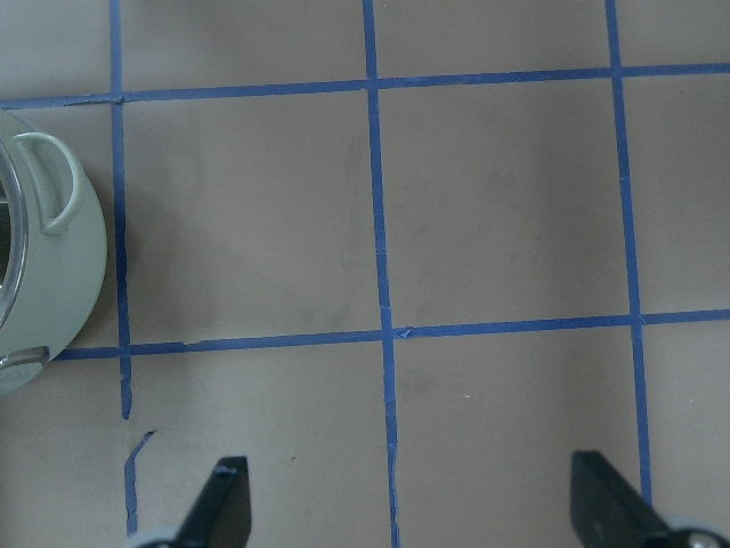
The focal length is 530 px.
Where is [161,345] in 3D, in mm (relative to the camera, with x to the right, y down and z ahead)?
(-191, 65, 492)

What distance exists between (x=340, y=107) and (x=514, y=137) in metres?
0.167

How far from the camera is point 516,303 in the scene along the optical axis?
1.633ft

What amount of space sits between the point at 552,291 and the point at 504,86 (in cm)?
20.0

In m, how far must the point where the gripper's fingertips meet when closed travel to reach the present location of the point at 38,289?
0.330

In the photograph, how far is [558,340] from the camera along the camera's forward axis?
19.61 inches

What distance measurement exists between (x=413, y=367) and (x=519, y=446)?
12.4 cm

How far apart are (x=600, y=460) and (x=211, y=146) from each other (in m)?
0.448

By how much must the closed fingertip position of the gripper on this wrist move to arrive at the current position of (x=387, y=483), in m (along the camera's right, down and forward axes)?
(0.007, 0.135, 0.332)

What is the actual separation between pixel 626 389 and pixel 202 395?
398mm

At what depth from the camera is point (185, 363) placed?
1.615 ft

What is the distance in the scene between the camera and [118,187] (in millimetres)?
495

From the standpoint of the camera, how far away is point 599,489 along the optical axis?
0.127 meters

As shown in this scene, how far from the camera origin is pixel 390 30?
0.503 m

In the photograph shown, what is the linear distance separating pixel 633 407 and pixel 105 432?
0.494m

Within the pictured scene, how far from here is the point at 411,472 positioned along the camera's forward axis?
1.616 feet

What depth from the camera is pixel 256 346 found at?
494 millimetres

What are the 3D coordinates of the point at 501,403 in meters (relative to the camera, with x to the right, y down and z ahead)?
(0.126, 0.119, 0.496)

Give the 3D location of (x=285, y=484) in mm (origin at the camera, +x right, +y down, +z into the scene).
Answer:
(-75, 193, 491)

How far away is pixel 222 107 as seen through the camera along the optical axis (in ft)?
1.635

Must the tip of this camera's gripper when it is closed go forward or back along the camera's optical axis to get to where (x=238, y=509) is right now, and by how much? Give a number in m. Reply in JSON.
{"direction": "back", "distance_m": 0.026}

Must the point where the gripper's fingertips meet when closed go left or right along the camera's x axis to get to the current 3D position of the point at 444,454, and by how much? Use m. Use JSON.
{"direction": "right", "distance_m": 0.060}
